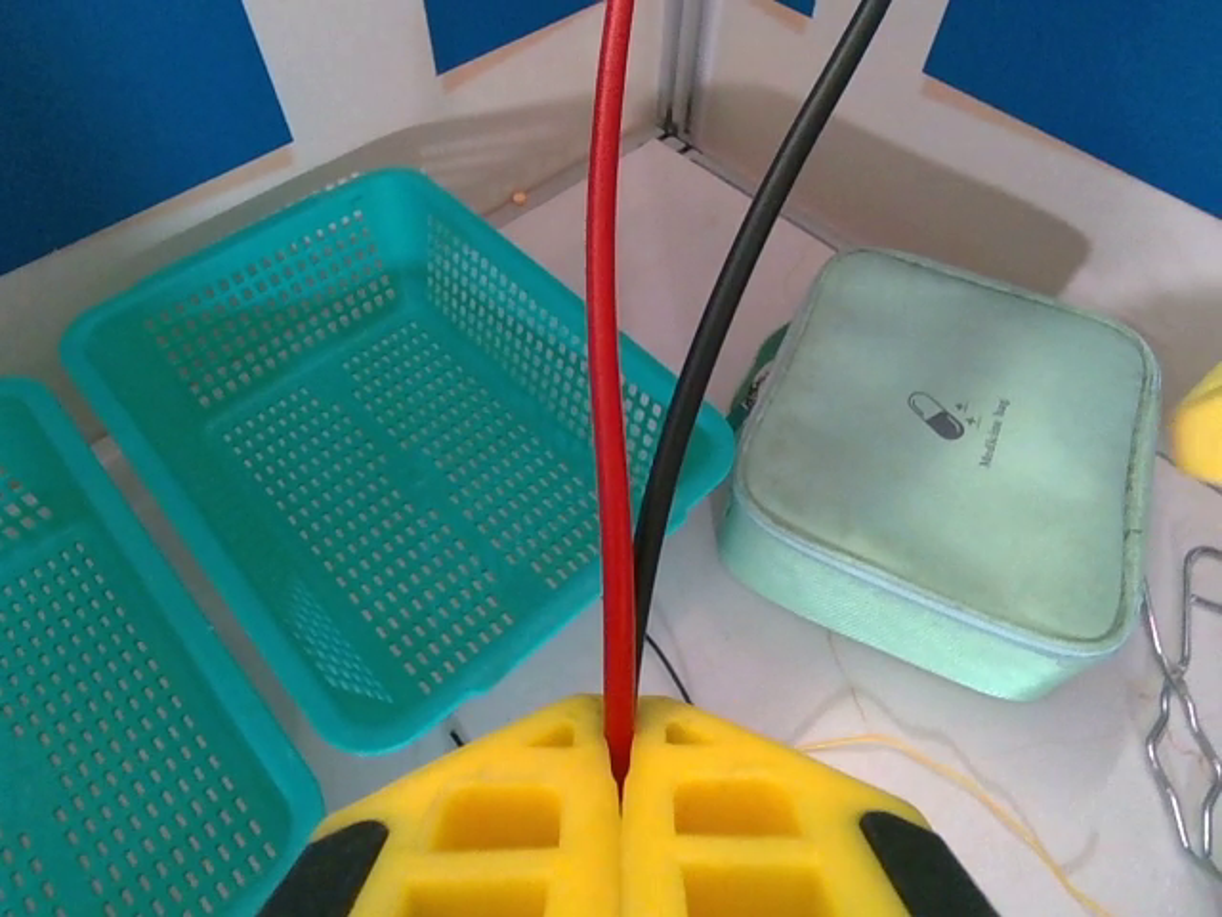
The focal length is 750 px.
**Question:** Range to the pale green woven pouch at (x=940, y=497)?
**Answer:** Around 42.5cm.

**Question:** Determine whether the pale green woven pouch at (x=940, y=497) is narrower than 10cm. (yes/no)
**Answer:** No.

